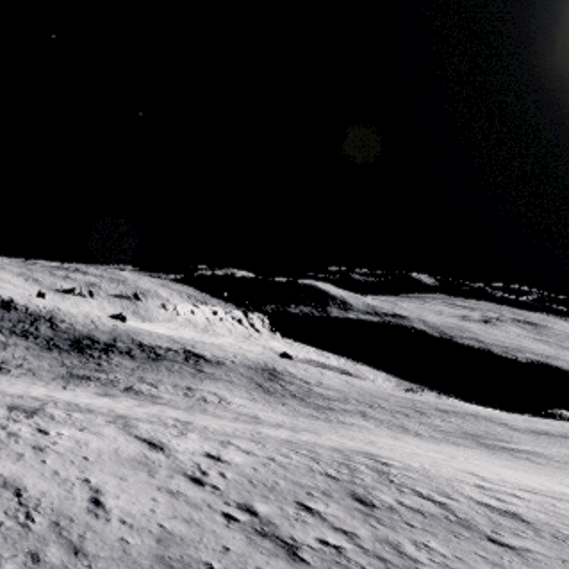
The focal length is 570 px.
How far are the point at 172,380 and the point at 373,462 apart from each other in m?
33.8

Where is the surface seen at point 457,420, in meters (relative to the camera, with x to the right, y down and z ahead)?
(15.32, 11.71, 55.15)

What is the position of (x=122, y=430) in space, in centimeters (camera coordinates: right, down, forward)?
(-562, 486, 2039)

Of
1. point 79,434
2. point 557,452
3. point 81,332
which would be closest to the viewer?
point 79,434

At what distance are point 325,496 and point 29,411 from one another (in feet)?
37.6

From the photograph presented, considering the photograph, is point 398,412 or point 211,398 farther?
point 398,412

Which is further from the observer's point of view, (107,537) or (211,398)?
(211,398)

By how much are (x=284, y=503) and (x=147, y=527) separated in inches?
160

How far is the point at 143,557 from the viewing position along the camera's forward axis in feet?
37.6

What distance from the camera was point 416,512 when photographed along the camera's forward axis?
16.9m

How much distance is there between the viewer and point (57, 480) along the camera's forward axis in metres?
14.3

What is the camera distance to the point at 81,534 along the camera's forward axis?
11835mm

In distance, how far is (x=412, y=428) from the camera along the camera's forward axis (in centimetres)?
4820

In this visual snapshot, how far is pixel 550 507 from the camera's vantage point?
20.7 m

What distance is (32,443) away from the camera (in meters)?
16.8

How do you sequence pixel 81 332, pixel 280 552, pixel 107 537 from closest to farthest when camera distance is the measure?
1. pixel 107 537
2. pixel 280 552
3. pixel 81 332

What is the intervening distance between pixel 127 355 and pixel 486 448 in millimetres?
37116

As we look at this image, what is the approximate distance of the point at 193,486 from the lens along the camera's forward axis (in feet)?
51.4

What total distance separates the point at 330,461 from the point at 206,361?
4539cm

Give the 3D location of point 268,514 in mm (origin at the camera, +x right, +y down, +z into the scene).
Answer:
(-447, 5307, 14667)

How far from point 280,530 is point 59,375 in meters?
41.8

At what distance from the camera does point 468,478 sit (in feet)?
79.1

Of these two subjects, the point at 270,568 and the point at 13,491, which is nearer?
the point at 270,568
